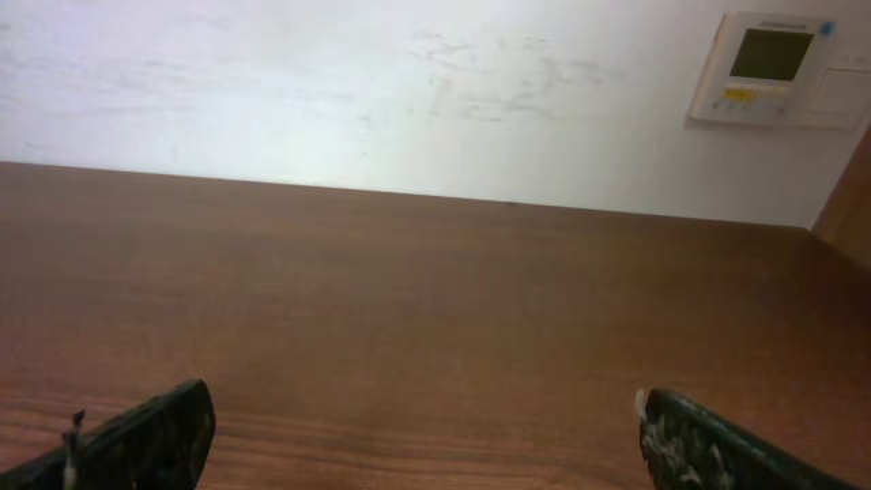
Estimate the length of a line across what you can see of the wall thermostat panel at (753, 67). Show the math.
Real span ~ 14.5 cm
Endpoints: (707, 63), (820, 74)
Span in pixels = sqrt((820 - 707)**2 + (74 - 63)**2) = 114 px
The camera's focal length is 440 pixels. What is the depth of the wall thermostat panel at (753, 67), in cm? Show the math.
Depth = focal length * real span / span in pixels = 440 * 14.5 / 114 = 56.0 cm
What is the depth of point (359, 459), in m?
0.268
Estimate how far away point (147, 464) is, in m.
0.074
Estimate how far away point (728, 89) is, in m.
0.551
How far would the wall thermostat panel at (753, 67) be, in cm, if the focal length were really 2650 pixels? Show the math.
Depth = focal length * real span / span in pixels = 2650 * 14.5 / 114 = 337.1 cm
